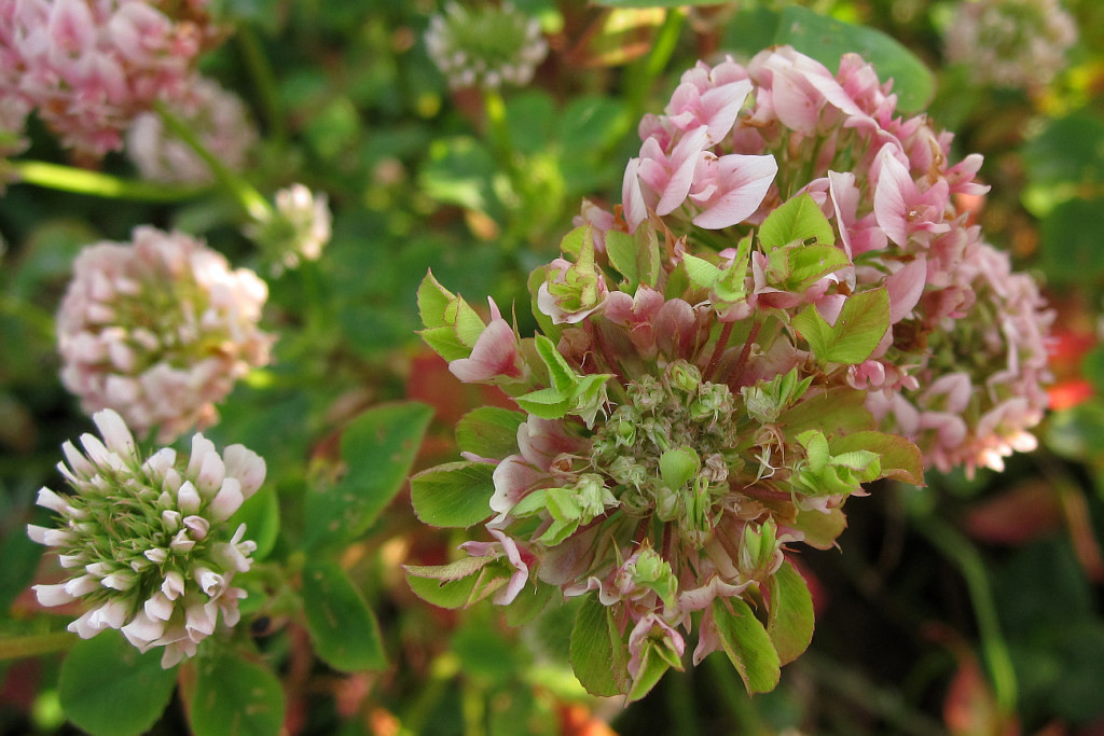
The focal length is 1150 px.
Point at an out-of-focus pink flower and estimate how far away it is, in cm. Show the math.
Position in the image: (159, 330)
Edges: (57, 336), (270, 336)
Size in pixels = 270 - 57 = 213 px
Real size ≈ 2.1 cm
Depth = focal length · real size / size in pixels = 1150 · 2.1 / 213 = 11.3 cm
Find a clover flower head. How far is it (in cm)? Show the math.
Position in the image: (734, 364)
Edges: (509, 602), (947, 135)
Size in pixels = √((947 - 509)² + (602 - 135)²) = 640 px
Real size ≈ 4.5 cm
Depth = focal length · real size / size in pixels = 1150 · 4.5 / 640 = 8.1 cm
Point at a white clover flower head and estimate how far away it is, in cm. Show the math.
Position in the image: (149, 538)
Edges: (113, 412), (167, 668)
Size in pixels = √((167 - 113)² + (668 - 412)²) = 262 px
Real size ≈ 1.9 cm
Depth = focal length · real size / size in pixels = 1150 · 1.9 / 262 = 8.3 cm
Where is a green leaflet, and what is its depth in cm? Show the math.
Position in the image: (367, 472)
Edges: (315, 545), (415, 402)
Size in pixels = √((415 - 315)² + (545 - 402)²) = 174 px
Real size ≈ 1.6 cm
Depth = focal length · real size / size in pixels = 1150 · 1.6 / 174 = 10.6 cm
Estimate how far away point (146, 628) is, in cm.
8.2
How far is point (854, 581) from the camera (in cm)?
16.8
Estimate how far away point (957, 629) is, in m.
0.167
